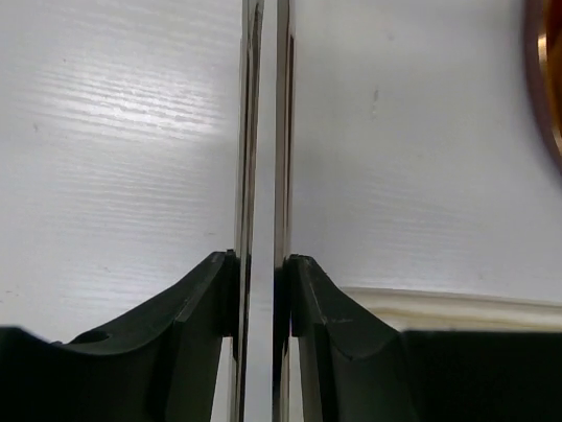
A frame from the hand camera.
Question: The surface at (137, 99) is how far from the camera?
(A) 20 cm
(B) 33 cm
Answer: A

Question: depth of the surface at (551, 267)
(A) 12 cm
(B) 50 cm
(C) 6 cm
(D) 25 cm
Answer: D

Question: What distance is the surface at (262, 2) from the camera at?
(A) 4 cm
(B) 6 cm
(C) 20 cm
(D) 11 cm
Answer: C

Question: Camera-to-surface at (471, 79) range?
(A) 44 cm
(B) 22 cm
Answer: B

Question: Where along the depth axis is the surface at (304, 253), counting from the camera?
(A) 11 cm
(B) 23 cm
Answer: B

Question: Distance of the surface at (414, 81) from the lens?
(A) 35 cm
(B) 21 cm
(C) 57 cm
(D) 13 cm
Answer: B

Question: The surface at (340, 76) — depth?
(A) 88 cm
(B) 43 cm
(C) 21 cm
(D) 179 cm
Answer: C

